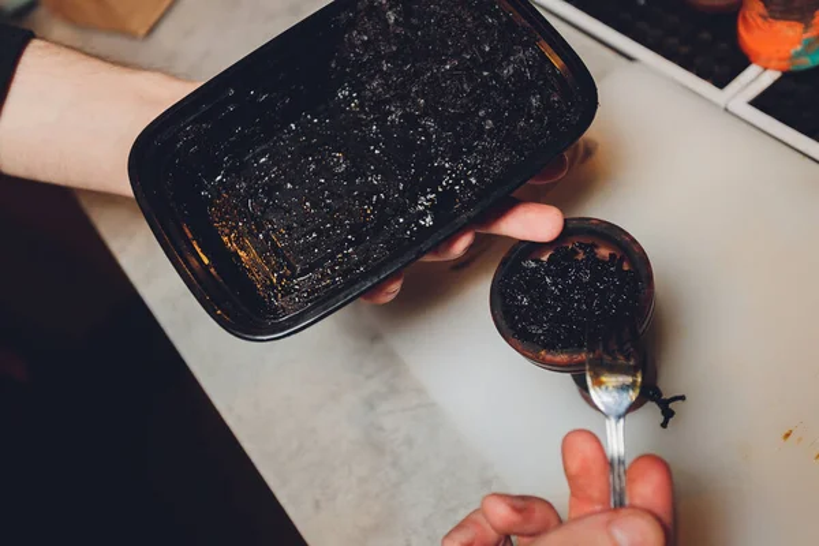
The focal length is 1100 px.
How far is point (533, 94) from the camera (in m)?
0.323
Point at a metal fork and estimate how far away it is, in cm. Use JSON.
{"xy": [614, 393], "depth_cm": 28.1}
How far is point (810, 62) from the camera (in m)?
0.351
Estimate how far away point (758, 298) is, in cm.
33.0
